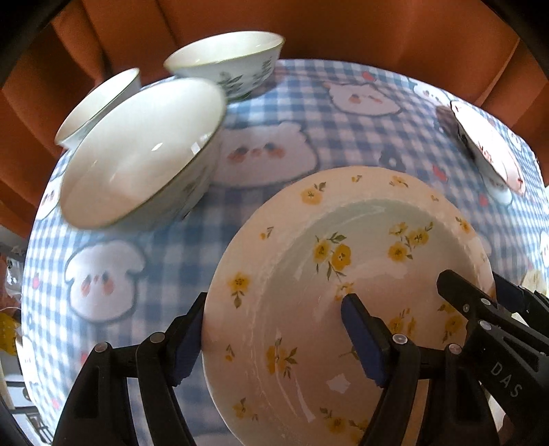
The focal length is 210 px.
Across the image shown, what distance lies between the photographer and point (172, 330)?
75mm

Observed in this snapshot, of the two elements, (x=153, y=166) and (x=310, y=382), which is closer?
(x=310, y=382)

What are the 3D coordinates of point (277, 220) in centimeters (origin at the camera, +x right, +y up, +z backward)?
(0.1, 1.0, -11.0)

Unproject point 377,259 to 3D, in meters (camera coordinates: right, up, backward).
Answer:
(0.065, -0.013, -0.124)

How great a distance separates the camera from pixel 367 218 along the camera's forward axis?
116mm

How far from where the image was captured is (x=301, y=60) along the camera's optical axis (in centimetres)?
23.3

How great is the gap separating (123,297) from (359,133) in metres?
0.257

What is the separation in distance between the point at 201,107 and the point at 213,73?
66 mm

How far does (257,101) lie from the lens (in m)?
0.198

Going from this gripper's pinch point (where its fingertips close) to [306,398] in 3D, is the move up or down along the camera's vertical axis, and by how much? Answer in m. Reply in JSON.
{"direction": "down", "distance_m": 0.053}

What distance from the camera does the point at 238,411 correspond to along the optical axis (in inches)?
2.87

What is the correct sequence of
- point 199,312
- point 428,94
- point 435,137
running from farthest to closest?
point 428,94
point 435,137
point 199,312

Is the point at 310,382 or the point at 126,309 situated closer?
the point at 310,382

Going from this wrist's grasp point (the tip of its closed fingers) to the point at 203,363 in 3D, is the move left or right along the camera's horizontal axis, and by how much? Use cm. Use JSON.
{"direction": "left", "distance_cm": 3.4}

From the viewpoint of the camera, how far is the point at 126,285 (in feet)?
0.433

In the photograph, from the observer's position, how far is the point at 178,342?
69 mm

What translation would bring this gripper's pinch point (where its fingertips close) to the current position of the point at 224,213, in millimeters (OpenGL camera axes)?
(-38, 54, -20)

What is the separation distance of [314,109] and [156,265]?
8.32 inches

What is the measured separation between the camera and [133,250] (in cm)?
14.2

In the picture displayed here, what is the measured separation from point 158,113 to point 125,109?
1.23 inches

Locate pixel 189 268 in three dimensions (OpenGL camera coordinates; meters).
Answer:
(-0.060, -0.020, -0.137)

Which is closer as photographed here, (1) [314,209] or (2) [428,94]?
(1) [314,209]

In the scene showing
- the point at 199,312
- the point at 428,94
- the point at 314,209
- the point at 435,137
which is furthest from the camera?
the point at 428,94

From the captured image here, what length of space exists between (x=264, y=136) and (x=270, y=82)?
113mm

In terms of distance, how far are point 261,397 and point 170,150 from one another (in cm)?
17.0

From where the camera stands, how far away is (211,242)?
0.143m

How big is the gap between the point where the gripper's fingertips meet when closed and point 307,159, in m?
0.111
